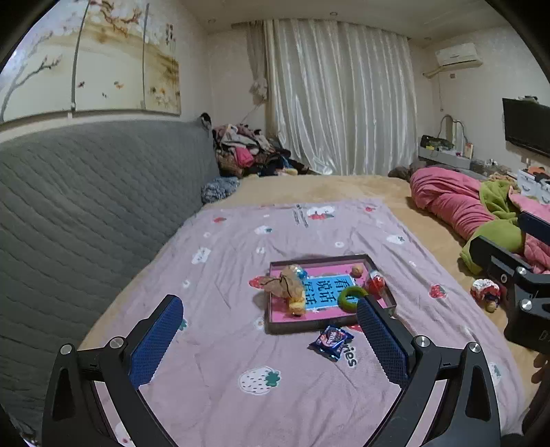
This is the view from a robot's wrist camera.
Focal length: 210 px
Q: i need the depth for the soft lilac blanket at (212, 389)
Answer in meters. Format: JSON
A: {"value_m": 0.307}
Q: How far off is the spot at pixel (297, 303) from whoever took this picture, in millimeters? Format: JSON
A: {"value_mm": 478}
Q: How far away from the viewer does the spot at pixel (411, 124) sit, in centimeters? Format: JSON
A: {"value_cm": 236.6}
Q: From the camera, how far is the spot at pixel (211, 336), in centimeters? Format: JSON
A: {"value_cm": 42.4}
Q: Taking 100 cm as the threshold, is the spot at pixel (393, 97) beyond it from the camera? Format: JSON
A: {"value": true}
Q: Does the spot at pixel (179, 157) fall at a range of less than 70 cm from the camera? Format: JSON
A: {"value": false}
